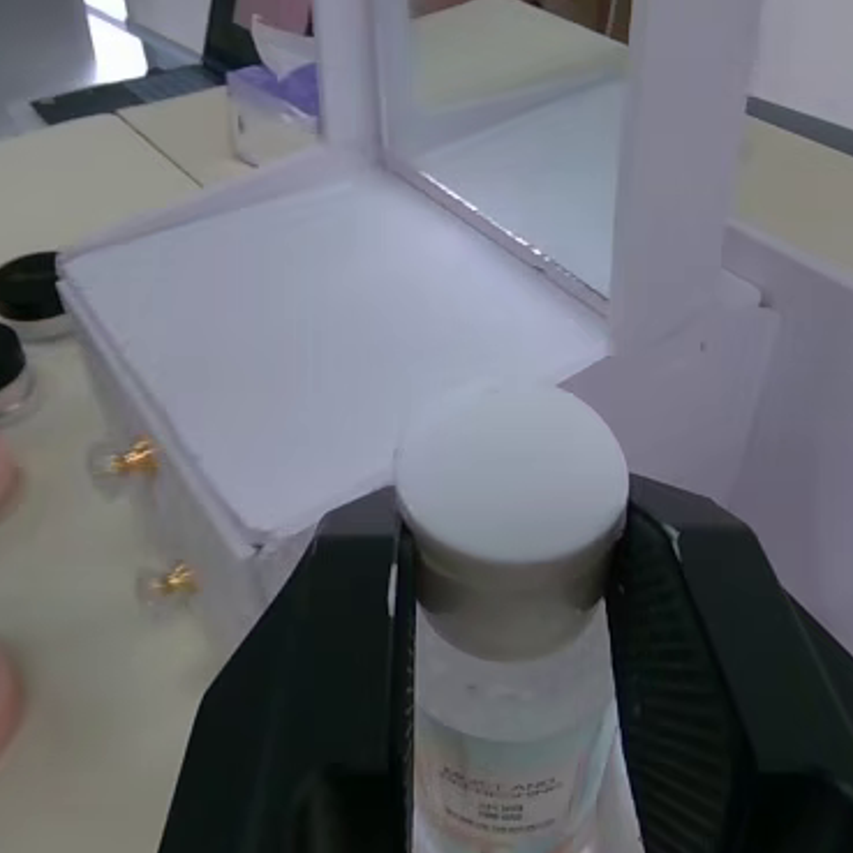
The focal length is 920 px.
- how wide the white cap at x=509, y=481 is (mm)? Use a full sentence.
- The white cap at x=509, y=481 measures 20 mm across.
